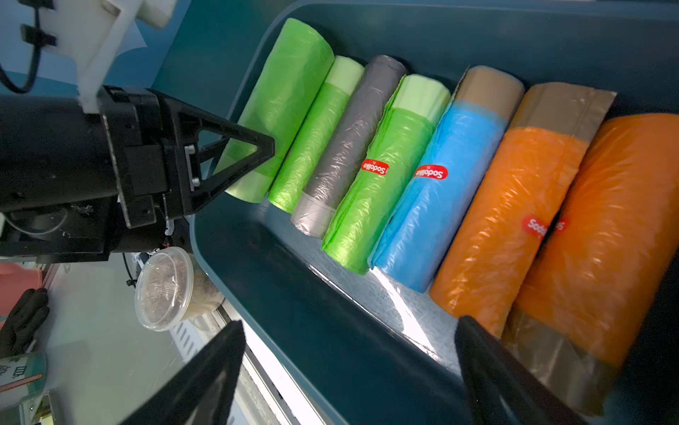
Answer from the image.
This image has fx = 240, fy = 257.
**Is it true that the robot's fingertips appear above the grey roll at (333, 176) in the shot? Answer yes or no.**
no

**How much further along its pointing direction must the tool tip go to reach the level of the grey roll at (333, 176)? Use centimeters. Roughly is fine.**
13

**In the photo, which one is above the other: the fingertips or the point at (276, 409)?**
the fingertips

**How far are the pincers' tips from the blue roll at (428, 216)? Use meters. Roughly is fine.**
0.10

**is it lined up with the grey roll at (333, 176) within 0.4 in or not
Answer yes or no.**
no

